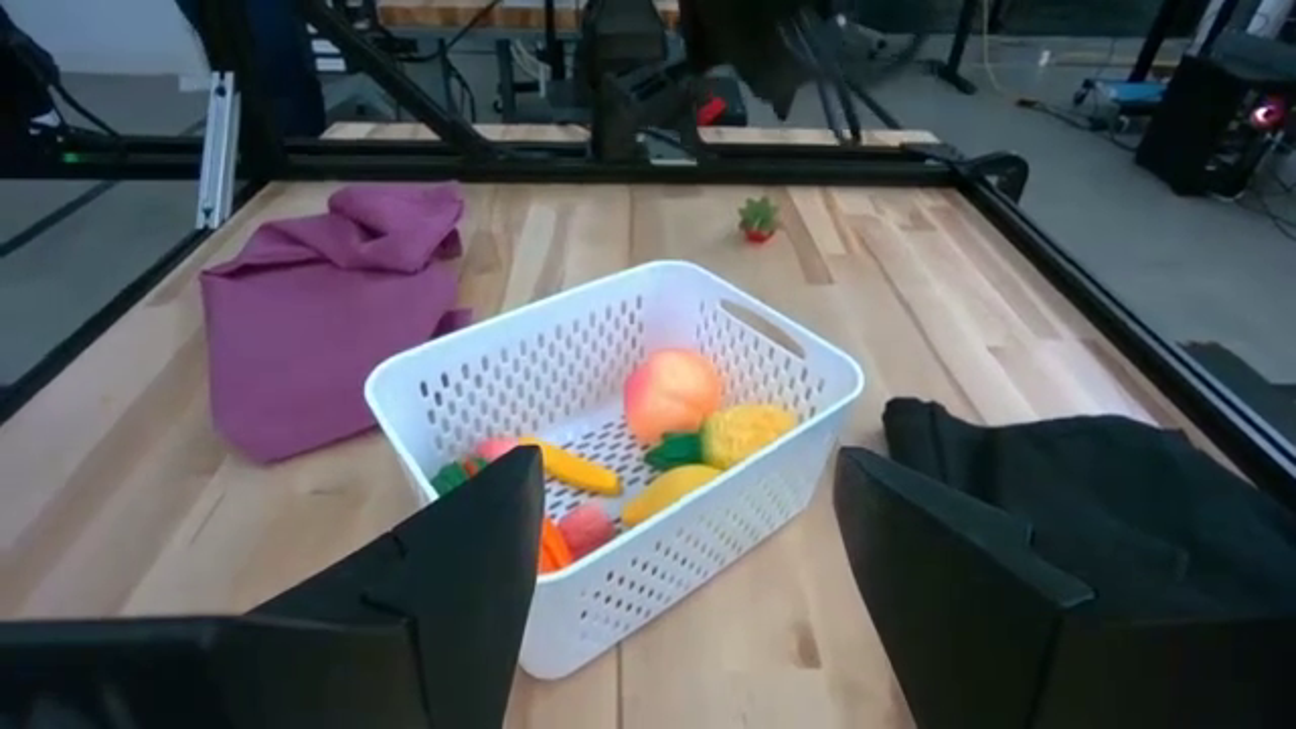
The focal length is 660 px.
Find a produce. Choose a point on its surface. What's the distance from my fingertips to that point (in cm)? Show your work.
Where the fingertips would meet: pixel (710, 476), depth ≈ 10.9 cm
Produce: pixel (679, 391), depth ≈ 35.5 cm
Forward = object depth - fingertip depth = 35.5 - 10.9 = 24.6 cm
Right of the fingertips ≈ 0.7 cm
Down from the fingertips ≈ -0.4 cm
Total distance = sqrt(forward^2 + right^2 + down^2) = sqrt(24.6^2 + 0.7^2 + (-0.4)^2) = 24.6 cm
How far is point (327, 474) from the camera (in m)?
0.36
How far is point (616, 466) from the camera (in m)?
0.36
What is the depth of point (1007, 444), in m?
0.37
